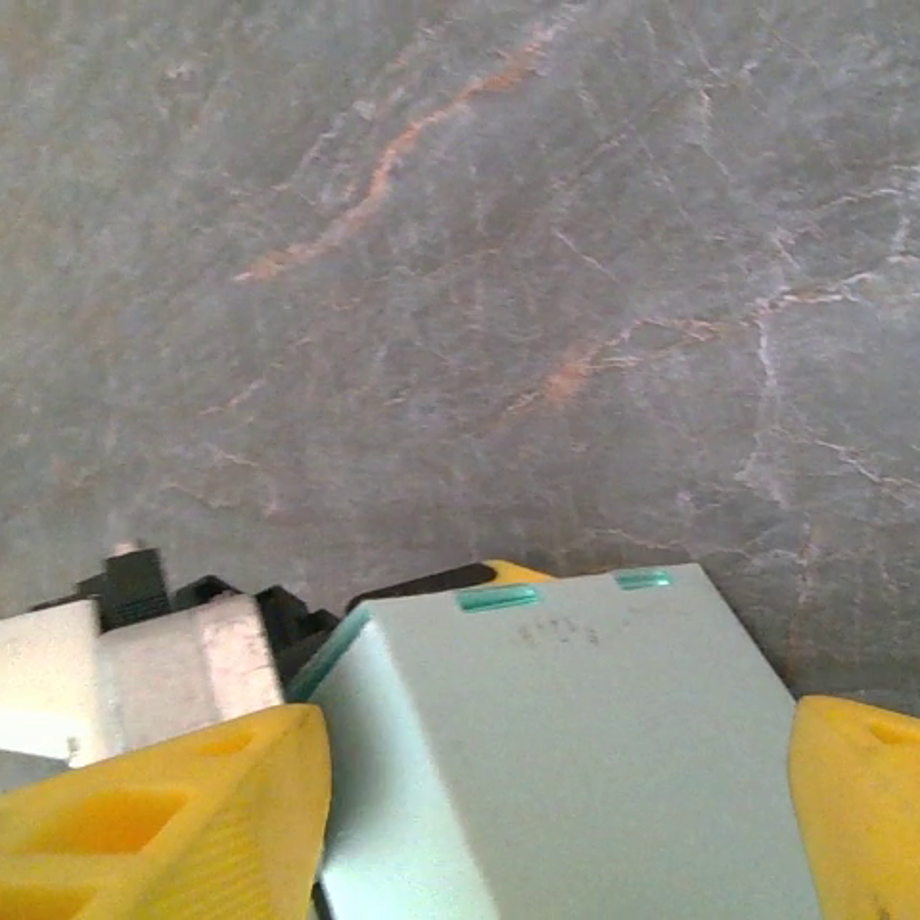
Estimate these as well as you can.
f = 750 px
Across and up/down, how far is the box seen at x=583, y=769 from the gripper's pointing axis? Right 0.004 metres and down 0.022 metres.
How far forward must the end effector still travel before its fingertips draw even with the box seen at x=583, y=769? 0.014 metres.
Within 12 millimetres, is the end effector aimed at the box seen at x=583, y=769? No.
